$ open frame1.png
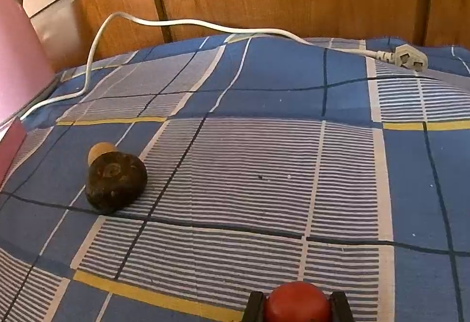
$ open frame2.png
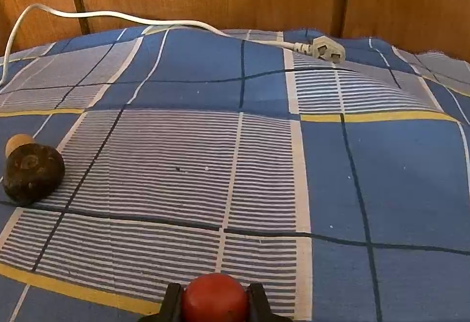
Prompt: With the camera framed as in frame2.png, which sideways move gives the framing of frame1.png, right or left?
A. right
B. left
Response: B. left

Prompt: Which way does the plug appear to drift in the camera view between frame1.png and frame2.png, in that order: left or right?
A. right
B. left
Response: B. left

